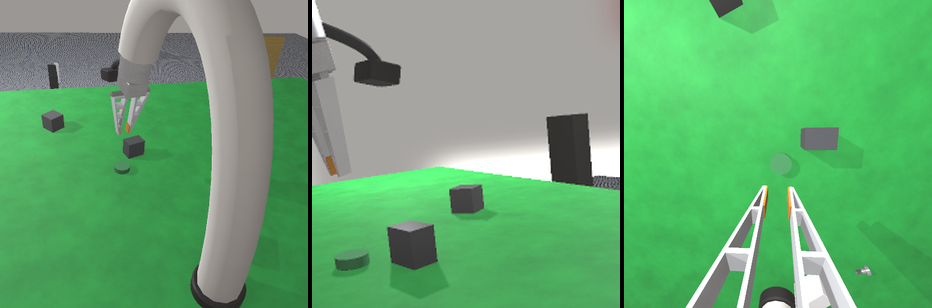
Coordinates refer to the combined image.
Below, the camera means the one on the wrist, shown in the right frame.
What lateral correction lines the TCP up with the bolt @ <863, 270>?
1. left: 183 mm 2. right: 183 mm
2.
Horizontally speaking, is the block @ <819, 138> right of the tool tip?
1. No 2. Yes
2.
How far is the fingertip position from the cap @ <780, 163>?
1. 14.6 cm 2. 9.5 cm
2.
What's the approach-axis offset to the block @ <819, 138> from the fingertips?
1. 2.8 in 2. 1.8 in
1.
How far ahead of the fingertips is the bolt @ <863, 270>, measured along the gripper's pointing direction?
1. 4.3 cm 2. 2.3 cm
1.
